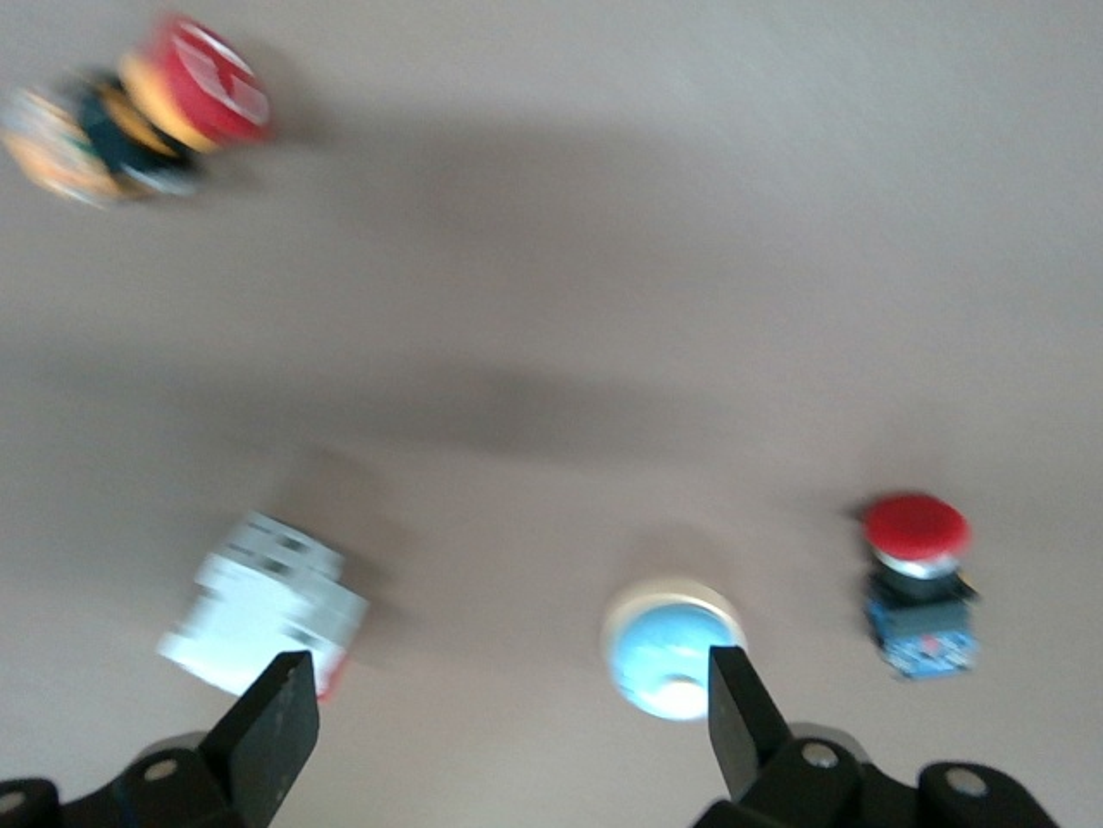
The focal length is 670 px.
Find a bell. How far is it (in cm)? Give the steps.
Location: (676, 649)
Edge pixels: (632, 705), (700, 585)
Apparent size = sqrt((700 - 632)**2 + (705 - 585)**2) = 138 px
Real size ~ 6.2 cm
Depth = focal length * real size / apparent size = 670 * 6.2 / 138 = 30.1 cm
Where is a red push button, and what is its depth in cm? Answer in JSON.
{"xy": [917, 578], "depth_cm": 27.0}
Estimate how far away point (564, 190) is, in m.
0.247
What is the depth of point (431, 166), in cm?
24.8
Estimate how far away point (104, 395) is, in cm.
30.0
